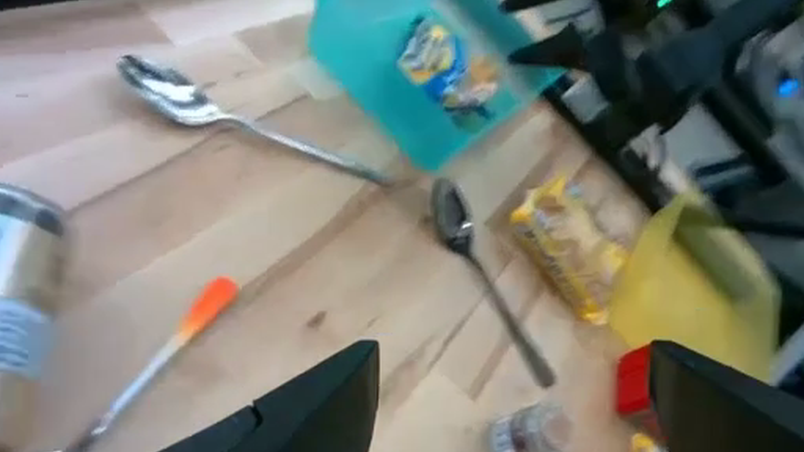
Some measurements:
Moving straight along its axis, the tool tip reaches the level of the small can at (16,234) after 113 mm.
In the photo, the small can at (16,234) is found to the left of the gripper.
